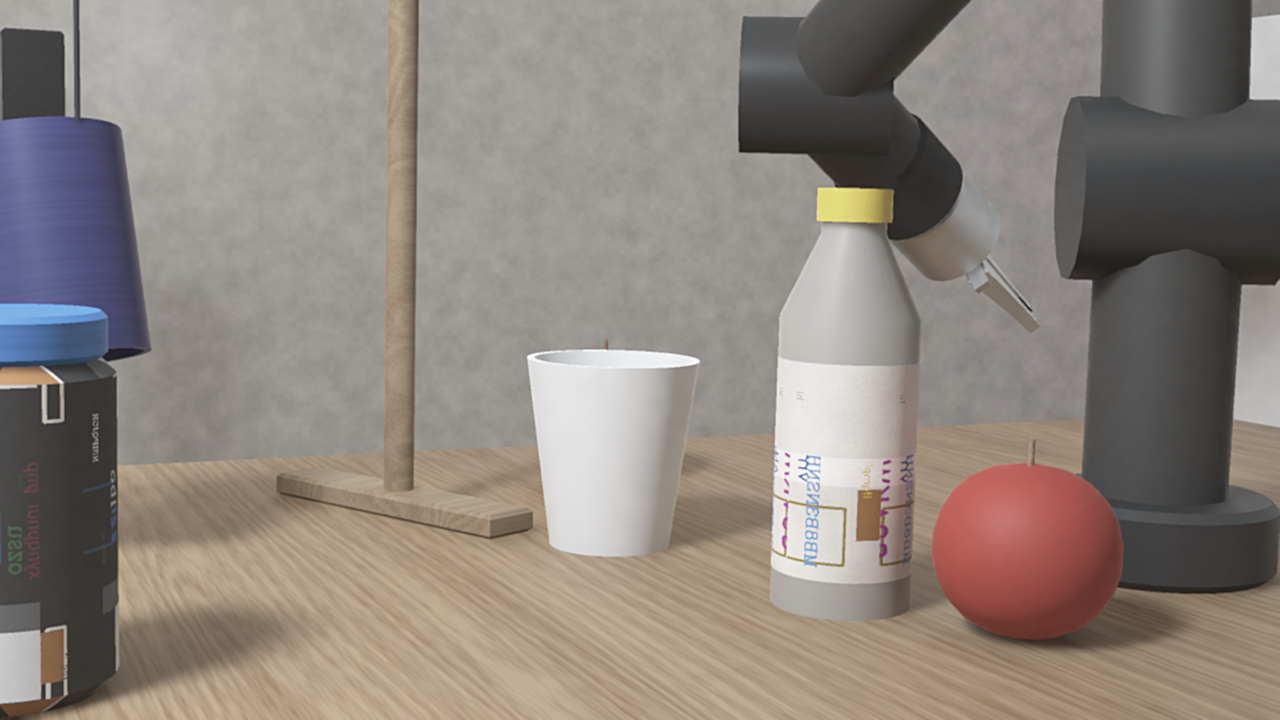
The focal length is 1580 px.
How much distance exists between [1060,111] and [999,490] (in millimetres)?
3813

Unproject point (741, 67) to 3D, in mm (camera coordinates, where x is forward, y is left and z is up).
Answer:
(932, -60, 172)

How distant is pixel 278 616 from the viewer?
61.0 cm

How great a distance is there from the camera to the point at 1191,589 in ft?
2.23

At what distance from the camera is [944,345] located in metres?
4.19

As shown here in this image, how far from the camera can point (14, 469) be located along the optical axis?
18.71 inches

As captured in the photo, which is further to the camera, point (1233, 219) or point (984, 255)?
point (984, 255)

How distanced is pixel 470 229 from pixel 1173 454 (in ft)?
10.60

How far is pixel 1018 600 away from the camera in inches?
22.75

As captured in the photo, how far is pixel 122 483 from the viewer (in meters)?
0.87

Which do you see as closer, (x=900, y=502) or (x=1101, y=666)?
(x=1101, y=666)

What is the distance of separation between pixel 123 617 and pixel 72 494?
0.428 feet

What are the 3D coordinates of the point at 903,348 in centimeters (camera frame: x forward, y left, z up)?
(62.0, -10.3, 0.4)

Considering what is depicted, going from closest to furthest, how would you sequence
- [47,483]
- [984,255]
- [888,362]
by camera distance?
1. [47,483]
2. [888,362]
3. [984,255]

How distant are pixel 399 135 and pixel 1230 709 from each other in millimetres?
468

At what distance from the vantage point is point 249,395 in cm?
375.0

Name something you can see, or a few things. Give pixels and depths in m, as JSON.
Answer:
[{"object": "cup", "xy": [611, 446], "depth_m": 0.713}]

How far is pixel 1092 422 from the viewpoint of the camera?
2.363ft
